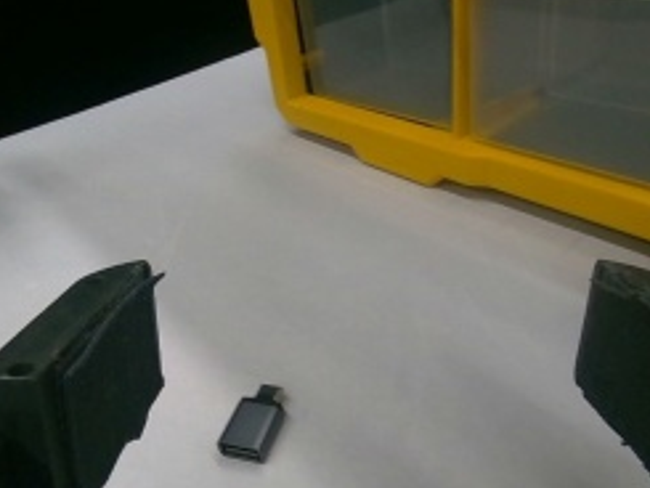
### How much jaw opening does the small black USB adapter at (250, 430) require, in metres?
0.015 m

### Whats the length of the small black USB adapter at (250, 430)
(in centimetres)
around 2.5 cm

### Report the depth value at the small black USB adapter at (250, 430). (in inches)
It's 6.7 in away.

